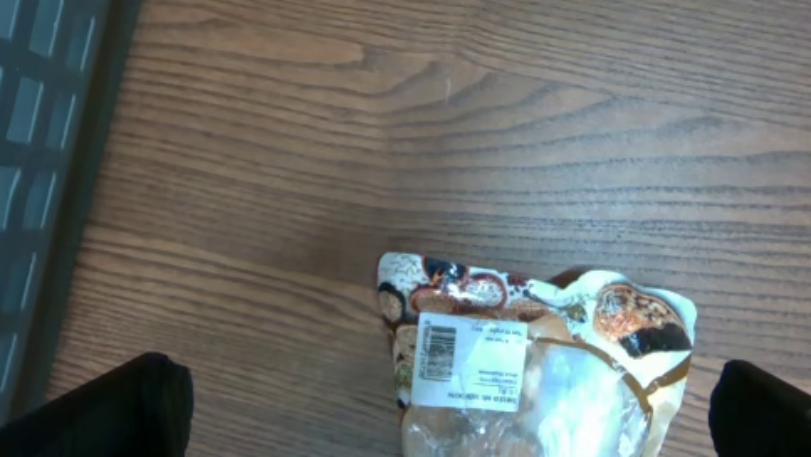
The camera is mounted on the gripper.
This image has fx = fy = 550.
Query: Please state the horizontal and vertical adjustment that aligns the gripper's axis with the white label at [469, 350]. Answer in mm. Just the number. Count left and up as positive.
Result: [-11, -96]
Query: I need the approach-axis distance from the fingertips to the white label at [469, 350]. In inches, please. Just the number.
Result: 4.5
